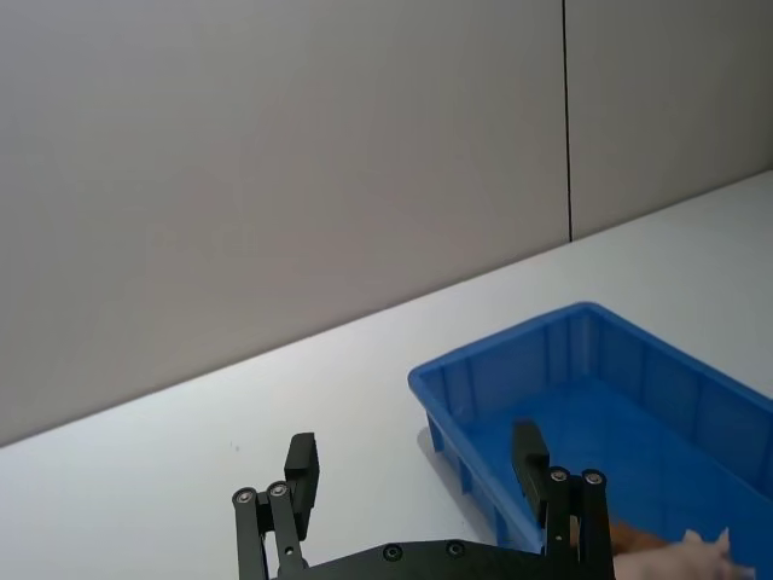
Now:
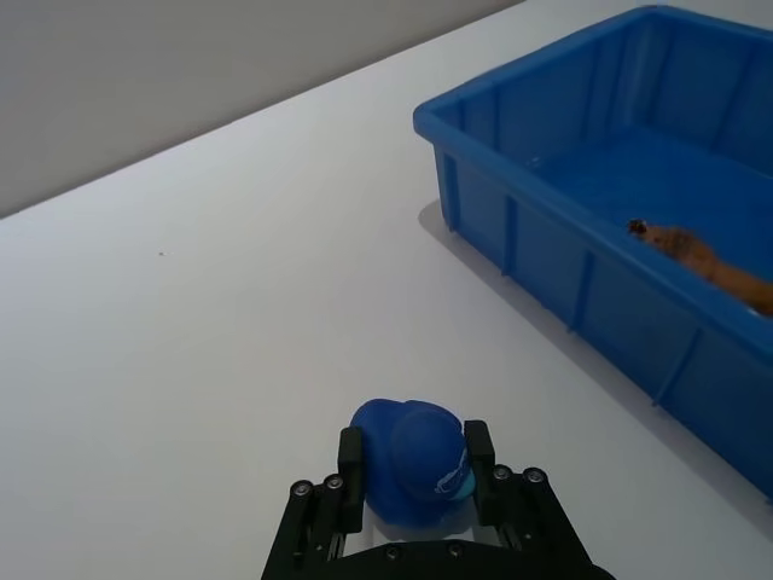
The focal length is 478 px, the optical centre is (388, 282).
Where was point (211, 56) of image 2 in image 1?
[297, 296]
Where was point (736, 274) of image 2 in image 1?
hidden
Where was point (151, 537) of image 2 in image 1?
out of view
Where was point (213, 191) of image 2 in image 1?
[281, 396]
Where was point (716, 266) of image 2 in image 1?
hidden
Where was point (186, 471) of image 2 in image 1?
out of view
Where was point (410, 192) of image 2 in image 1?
[415, 415]
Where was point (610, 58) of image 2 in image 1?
[557, 336]
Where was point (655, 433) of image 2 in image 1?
out of view
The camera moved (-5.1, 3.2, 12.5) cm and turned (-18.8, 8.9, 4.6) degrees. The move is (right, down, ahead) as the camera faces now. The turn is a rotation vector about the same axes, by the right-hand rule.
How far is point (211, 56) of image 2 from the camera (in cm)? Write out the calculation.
In image 1: (297, 296)
Lens distortion: small
Without the rotation = (297, 296) rotated by (18.8, -8.9, -4.6) degrees = (205, 143)
Parallax in y = 143 − 56 = 87 px
Pixels from centre = 143 − 282 = -139 px
Depth = (focal length × move down − pixels from centre × move ahead) ÷ parallax = (478 × 3.2 − (-139) × 12.5) ÷ 87 = (1529.6 − (-1737.5)) ÷ 87 = 3267.1 ÷ 87 = 37.6 cm
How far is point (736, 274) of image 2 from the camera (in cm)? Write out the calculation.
In image 1: hidden, so can't triangulate
Estimated depth ≈ 18.7 cm
